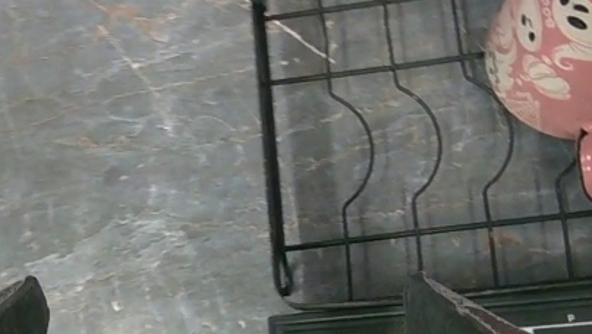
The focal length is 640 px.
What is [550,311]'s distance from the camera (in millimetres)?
301

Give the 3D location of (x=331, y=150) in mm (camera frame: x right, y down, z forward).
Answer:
(19, -9, 361)

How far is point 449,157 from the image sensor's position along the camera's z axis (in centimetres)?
33.8

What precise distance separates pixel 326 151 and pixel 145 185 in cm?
10.5

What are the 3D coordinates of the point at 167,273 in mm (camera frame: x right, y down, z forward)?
(-73, 60, 348)

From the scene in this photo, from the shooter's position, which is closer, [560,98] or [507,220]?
[560,98]

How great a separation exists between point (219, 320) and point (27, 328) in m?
0.220

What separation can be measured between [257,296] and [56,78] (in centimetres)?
18.1

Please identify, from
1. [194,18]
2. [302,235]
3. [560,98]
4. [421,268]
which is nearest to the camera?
[560,98]

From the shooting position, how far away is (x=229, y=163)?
36.2cm

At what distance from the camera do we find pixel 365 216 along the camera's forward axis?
33.9 cm

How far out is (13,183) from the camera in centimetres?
36.5

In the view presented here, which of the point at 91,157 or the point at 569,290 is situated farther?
the point at 91,157

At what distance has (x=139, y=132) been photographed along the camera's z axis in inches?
14.52

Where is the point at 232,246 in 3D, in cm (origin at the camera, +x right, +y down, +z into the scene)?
(-3.6, 4.5, 35.0)

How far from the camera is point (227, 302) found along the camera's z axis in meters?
0.343

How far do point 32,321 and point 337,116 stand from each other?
25.4 centimetres

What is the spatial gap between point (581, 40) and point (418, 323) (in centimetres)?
15.9

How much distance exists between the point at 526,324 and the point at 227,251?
0.155 meters

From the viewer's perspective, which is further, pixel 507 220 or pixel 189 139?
pixel 189 139

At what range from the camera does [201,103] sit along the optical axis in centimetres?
37.1

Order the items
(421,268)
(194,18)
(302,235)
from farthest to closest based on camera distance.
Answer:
(194,18) → (302,235) → (421,268)

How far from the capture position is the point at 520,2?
28.3 cm
